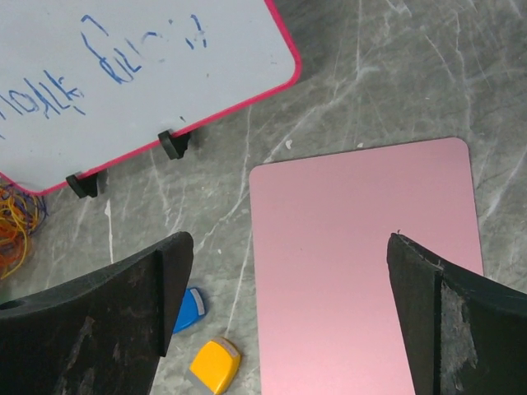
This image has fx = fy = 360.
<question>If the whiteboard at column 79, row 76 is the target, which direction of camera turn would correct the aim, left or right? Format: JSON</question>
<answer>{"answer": "left"}</answer>
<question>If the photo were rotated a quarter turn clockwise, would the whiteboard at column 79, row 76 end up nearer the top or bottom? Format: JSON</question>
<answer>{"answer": "top"}</answer>
